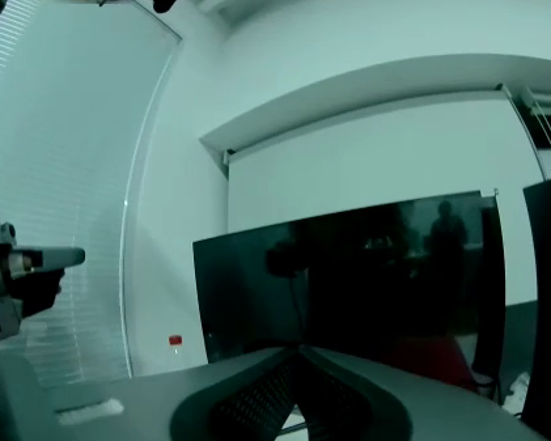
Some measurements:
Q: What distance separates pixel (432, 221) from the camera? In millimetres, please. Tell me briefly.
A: Pixel (432, 221) has a depth from the camera of 227 millimetres.
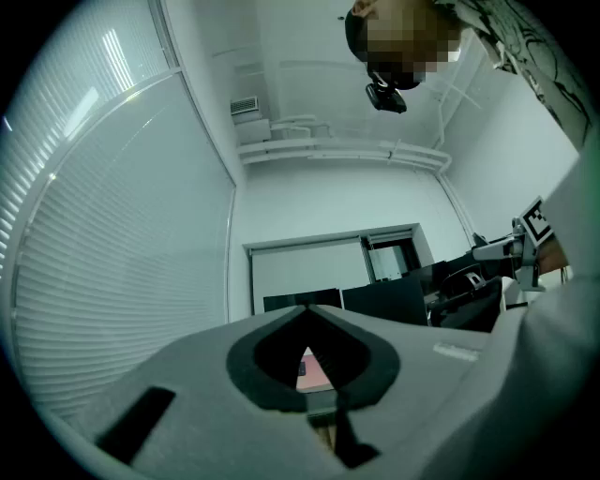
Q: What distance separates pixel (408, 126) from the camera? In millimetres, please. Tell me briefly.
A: Pixel (408, 126) has a depth from the camera of 1631 millimetres.
